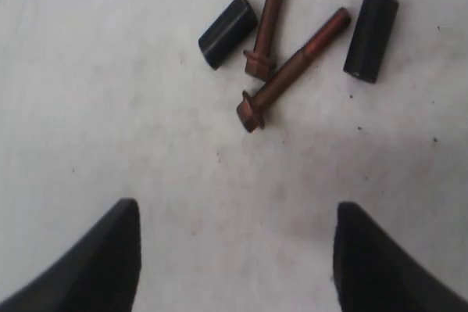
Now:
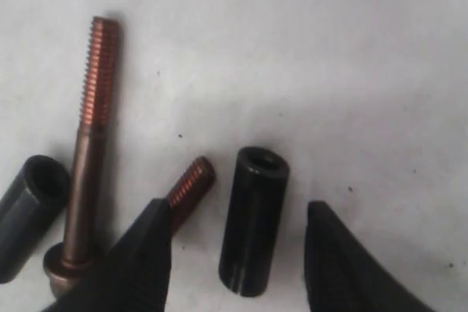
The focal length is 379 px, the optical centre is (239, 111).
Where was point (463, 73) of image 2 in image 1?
out of view
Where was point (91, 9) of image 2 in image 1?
out of view
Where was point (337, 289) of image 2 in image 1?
on the gripper
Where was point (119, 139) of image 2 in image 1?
out of view
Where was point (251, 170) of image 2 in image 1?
out of view
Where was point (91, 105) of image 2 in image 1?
out of view
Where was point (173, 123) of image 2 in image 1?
out of view
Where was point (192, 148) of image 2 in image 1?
out of view
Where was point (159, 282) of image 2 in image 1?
on the gripper
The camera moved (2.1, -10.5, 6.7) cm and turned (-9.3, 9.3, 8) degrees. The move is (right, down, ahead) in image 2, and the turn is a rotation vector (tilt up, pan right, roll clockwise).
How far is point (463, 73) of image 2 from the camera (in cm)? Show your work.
Match in image 1: out of view, so can't triangulate
Estimated depth: about 11.2 cm
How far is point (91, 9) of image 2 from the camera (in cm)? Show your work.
Match in image 1: out of view, so can't triangulate
Estimated depth: about 11.2 cm
